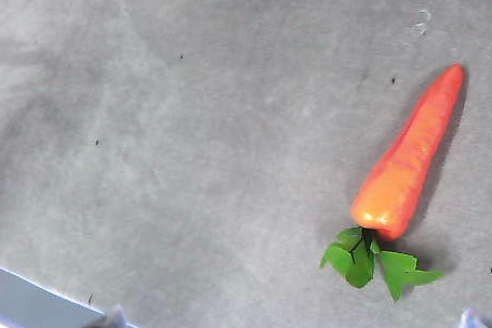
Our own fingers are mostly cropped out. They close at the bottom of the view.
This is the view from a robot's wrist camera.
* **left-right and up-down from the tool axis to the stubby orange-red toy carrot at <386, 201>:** 6.2 cm right; 3.1 cm down
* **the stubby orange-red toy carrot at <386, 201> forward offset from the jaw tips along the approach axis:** 20.4 cm
